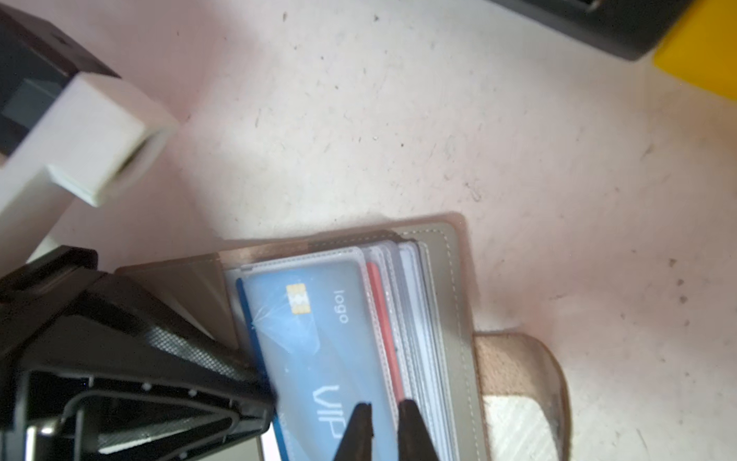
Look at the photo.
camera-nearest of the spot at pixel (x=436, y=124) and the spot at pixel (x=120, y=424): the spot at pixel (x=436, y=124)
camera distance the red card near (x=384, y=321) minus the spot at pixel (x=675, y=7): 6.7 cm
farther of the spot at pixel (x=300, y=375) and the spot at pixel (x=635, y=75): the spot at pixel (x=300, y=375)
